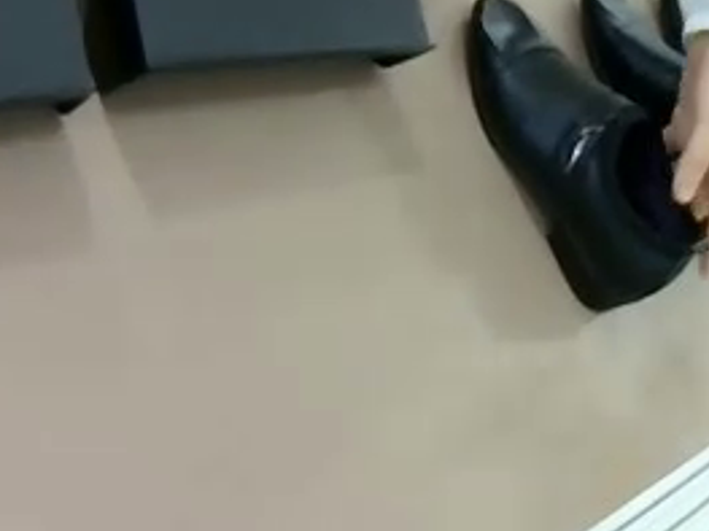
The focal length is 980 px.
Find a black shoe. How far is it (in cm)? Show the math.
Location: (562, 133)
Edge pixels: (514, 174), (634, 107)
Apparent span = √((634 - 514)² + (174 - 107)²) = 137 px
Actual span ≈ 10.4 cm
Depth = focal length × actual span / apparent span = 980 × 10.4 / 137 = 74.4 cm
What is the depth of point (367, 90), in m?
0.68
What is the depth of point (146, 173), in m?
0.56
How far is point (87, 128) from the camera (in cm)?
54.8
